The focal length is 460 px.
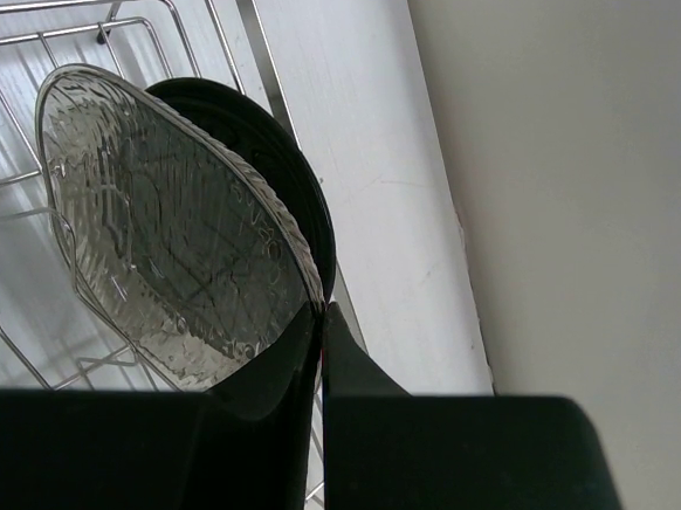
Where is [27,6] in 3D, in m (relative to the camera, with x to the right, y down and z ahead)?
(-0.154, -0.122, 0.224)

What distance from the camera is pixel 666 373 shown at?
44.4 centimetres

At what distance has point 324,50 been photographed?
384mm

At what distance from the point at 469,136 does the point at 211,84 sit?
335 millimetres

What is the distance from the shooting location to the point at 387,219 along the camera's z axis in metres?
0.448

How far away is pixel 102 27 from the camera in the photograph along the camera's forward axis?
271 millimetres

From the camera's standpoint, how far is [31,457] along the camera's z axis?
0.030 m

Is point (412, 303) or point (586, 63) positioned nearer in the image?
point (586, 63)

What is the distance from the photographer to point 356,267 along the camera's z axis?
42.4cm

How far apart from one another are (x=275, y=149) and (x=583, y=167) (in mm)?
322

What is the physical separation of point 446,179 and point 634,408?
32.2cm

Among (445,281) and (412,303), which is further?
(445,281)

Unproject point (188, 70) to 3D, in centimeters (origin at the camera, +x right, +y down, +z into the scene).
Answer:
(-10.2, -12.4, 30.9)

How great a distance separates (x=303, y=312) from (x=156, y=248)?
8.3 cm

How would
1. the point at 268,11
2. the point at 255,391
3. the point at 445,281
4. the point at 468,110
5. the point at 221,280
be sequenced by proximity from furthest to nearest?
the point at 445,281, the point at 468,110, the point at 268,11, the point at 221,280, the point at 255,391

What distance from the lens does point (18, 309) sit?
0.254m

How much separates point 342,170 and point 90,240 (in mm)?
245

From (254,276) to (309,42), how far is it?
27.8 cm

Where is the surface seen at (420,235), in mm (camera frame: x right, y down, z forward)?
(84, -20, 482)

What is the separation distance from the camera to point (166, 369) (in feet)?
0.669

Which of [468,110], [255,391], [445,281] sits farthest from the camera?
[445,281]

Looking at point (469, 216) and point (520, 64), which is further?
point (469, 216)

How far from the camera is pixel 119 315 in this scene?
8.17 inches
